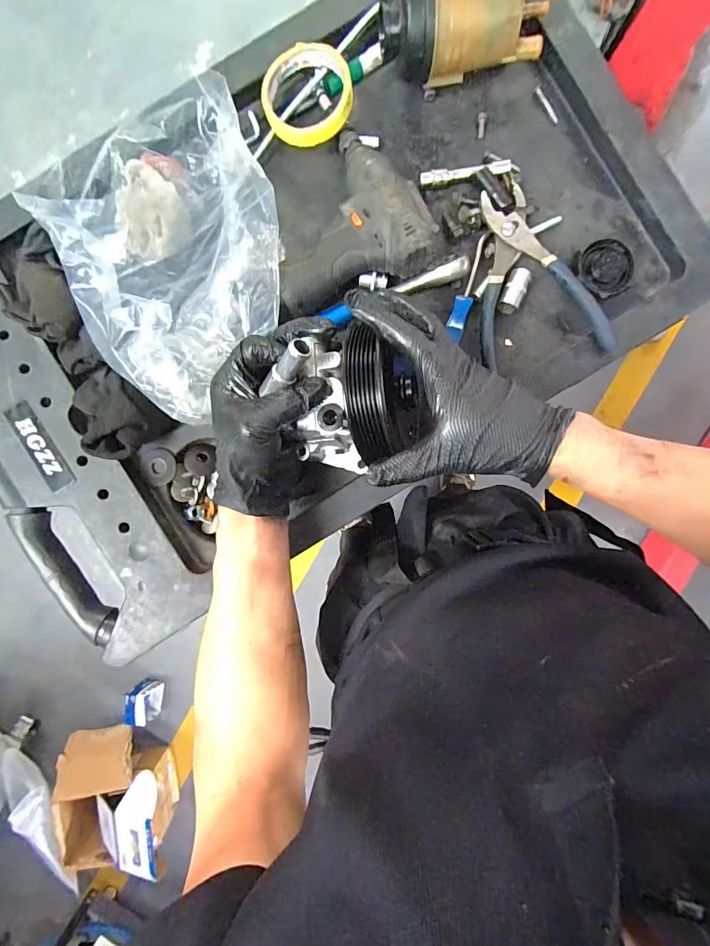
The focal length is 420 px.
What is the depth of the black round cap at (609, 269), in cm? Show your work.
Opposite edges: (605, 238), (605, 300)
Physical span ~ 6.3 cm
Span in the image = 300 - 238 = 62 px
Depth = focal length * physical span / span in the image = 420 * 6.3 / 62 = 42.7 cm
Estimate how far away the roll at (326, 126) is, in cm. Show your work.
Opposite edges: (306, 42), (306, 148)
Physical span ~ 10.6 cm
Span in the image = 148 - 42 = 106 px
Depth = focal length * physical span / span in the image = 420 * 10.6 / 106 = 42.0 cm
